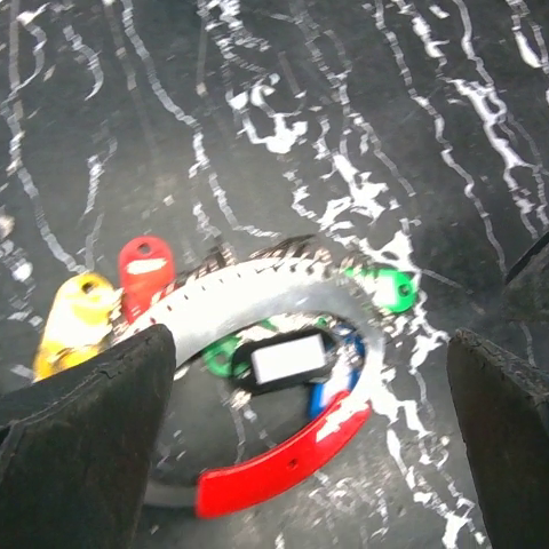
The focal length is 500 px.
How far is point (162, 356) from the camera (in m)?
0.138
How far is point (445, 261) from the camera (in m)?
0.263
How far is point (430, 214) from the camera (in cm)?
26.8
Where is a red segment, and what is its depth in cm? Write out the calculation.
Pixel: (236, 486)
Edges: (196, 510), (368, 409)
Size in the image = √((368 - 196)² + (510 - 409)²) = 199 px
Actual size ≈ 8.2 cm
Depth = focal length × actual size / size in the image = 500 × 8.2 / 199 = 20.6 cm
